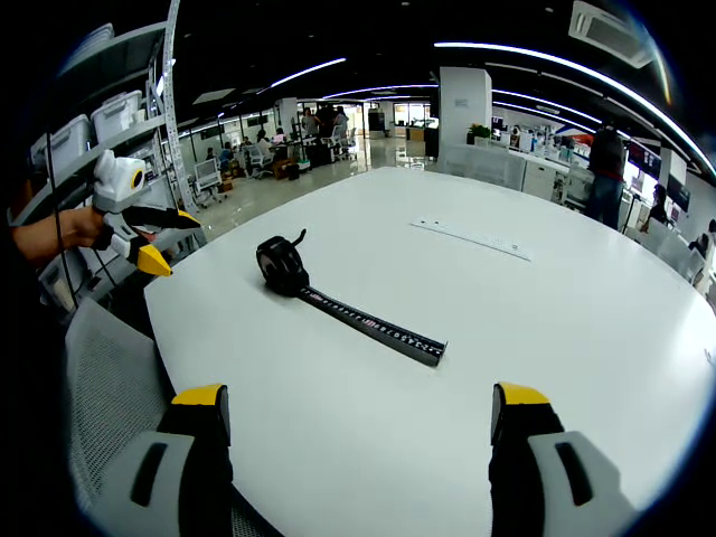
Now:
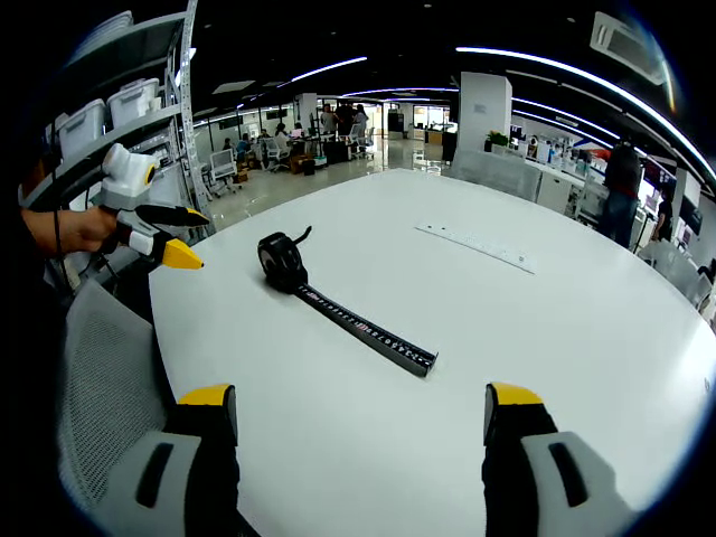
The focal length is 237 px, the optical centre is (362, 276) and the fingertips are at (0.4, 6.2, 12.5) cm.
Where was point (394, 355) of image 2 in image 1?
[404, 347]
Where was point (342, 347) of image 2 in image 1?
[348, 344]
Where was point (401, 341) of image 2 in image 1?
[410, 334]
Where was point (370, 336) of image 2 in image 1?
[379, 331]
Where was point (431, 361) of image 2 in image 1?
[441, 350]
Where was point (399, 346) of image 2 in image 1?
[409, 338]
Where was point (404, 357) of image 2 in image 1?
[414, 348]
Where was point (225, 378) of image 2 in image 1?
[221, 379]
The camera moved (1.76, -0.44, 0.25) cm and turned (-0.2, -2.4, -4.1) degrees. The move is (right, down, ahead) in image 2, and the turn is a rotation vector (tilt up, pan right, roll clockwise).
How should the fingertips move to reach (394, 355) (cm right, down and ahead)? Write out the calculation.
In image 1: (404, 347)
Lens distortion: small
Corrected for the turn = (404, 347) rotated by (0.2, 2.4, 4.1) degrees = (409, 350)
Disparity in x = 409 - 394 = 15 px
Pixels from centre = 409 - 362 = 47 px
Depth = (focal length * move right - pixels from centre * move ahead) / disparity = (237 * 1.76 - 47 * 0.25) / 15 = (417.12 - 11.75) / 15 = 405.37 / 15 = 27.0 cm
Right of the camera ~ 3.9 cm
Down from the camera ~ 9.4 cm
From the fingertips = (right, down, depth) - fingertips = (3.9, 9.4, 27.0) - (0.4, 6.2, 12.5) = (3.5, 3.2, 14.5) cm
Would closing now pinch that exact spot? no
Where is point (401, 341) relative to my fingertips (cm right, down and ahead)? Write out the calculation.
In image 1: (410, 334)
Lens distortion: small
Corrected for the turn = (410, 334) rotated by (0.2, 2.4, 4.1) degrees = (416, 337)
Disparity in x = 416 - 401 = 15 px
Pixels from centre = 416 - 362 = 54 px
Depth = (focal length * move right - pixels from centre * move ahead) / disparity = (237 * 1.76 - 54 * 0.25) / 15 = (417.12 - 13.5) / 15 = 403.62 / 15 = 26.9 cm
Right of the camera ~ 4.6 cm
Down from the camera ~ 7.7 cm
From the fingertips = (right, down, depth) - fingertips = (4.6, 7.7, 26.9) - (0.4, 6.2, 12.5) = (4.2, 1.5, 14.4) cm
Would closing now pinch that exact spot? no
